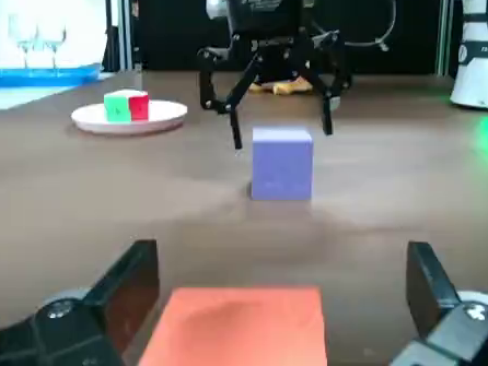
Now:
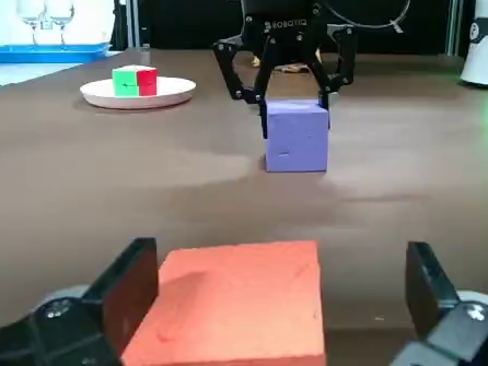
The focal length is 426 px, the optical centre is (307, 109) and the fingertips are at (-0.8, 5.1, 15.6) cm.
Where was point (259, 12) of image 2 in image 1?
[246, 30]
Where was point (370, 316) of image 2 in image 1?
[361, 350]
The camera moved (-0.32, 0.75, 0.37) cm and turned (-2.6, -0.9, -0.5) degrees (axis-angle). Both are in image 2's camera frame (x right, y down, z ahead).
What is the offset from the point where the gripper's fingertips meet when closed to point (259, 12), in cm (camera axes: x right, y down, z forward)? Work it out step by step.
Same point in image 1: (246, 30)
Lens distortion: small
Corrected for the turn = (246, 30) rotated by (2.6, 0.9, 0.5) degrees = (253, 10)
Shift in x = 253 − 259 = -6 px, too small to triangulate
Depth ≈ 38.4 cm
Right of the camera = (x − centre x) × depth / focal length = (259 − 307) × 38.4 / 426 = -4.3 cm
Down from the camera = (y − centre y) × depth / focal length = (12 − 109) × 38.4 / 426 = -8.7 cm
Offset = (right, down, depth) − fingertips = (-4.3, -8.7, 38.4) − (-0.8, 5.1, 15.6) = (-3.5, -13.8, 22.8) cm
Between the fingers? no
